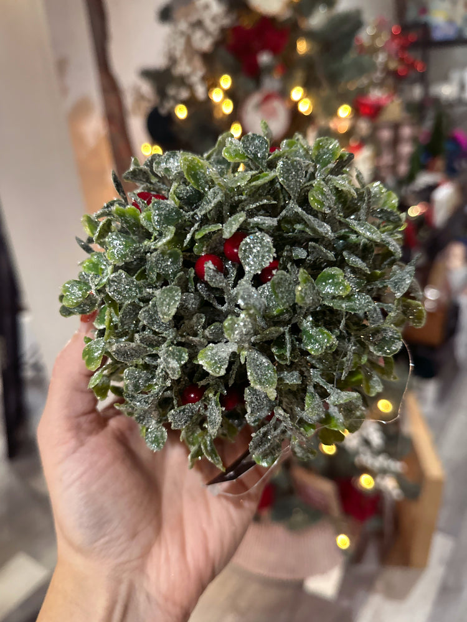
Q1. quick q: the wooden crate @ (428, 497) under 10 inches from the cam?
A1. Nope.

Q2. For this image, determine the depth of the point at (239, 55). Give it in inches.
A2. 18.6 inches.

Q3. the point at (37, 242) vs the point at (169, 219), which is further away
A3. The point at (37, 242).

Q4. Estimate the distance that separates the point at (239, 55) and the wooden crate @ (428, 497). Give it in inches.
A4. 18.3 inches.

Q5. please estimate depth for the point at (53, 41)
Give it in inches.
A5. 18.2 inches.

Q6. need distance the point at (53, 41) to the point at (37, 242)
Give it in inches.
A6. 6.8 inches.

